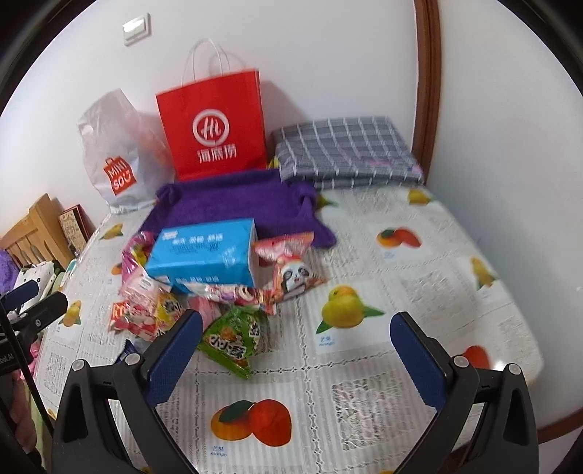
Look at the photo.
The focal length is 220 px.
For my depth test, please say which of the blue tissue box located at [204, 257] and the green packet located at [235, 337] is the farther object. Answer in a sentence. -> Checking the blue tissue box located at [204, 257] against the green packet located at [235, 337], the farther from the camera turns out to be the blue tissue box.
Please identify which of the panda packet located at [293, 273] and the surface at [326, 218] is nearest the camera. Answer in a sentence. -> Measured from the camera, the closer of the panda packet located at [293, 273] and the surface at [326, 218] is the panda packet located at [293, 273].
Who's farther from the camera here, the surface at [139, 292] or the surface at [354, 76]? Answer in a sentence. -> As for the surface at [139, 292] and the surface at [354, 76], the farther away is the surface at [354, 76].
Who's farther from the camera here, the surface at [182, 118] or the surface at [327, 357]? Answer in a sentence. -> Of the pair the surface at [182, 118] and the surface at [327, 357], the one farther out is the surface at [182, 118].
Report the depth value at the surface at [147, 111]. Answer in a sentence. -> From the viewpoint of this photo, the surface at [147, 111] is 44 centimeters away.
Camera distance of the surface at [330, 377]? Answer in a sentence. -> The range from the camera to the surface at [330, 377] is 21 centimeters.
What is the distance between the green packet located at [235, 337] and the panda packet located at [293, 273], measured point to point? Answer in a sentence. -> A string stretched from the green packet located at [235, 337] to the panda packet located at [293, 273] would measure 10 centimeters.
